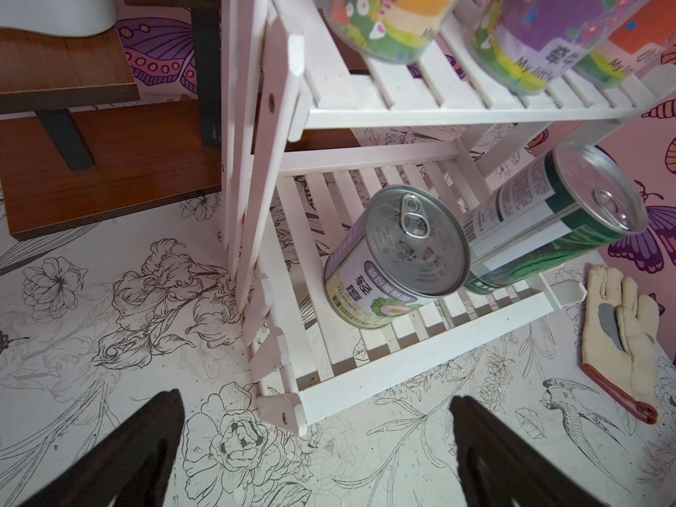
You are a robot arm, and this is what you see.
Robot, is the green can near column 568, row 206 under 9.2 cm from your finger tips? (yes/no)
No.
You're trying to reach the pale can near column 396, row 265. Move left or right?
right
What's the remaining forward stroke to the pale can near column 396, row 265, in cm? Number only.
8.2
